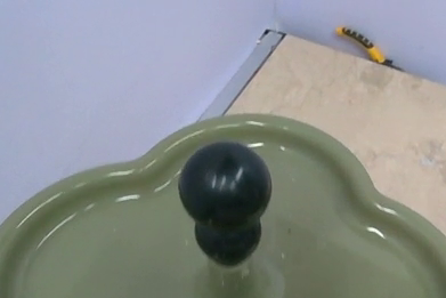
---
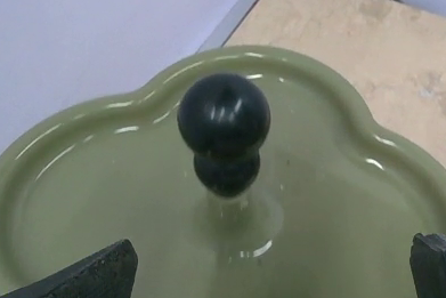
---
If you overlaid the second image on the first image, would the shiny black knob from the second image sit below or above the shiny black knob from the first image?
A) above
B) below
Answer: A) above
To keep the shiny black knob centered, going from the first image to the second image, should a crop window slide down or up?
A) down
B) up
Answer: B) up
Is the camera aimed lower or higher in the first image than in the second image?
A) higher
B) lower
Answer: A) higher
